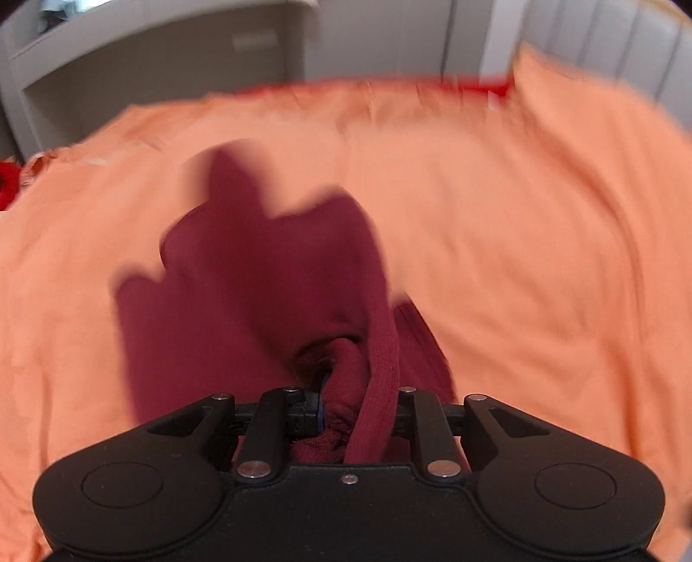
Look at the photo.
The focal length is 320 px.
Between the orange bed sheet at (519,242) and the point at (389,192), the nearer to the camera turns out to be the orange bed sheet at (519,242).
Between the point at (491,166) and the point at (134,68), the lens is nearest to the point at (491,166).
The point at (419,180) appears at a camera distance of 326 millimeters.
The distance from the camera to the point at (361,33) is 1145 millimeters.
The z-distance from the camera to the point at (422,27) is 1177 millimeters.
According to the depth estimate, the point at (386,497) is 53 millimeters from the camera.
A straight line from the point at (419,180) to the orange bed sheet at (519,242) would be 128 millimeters long.
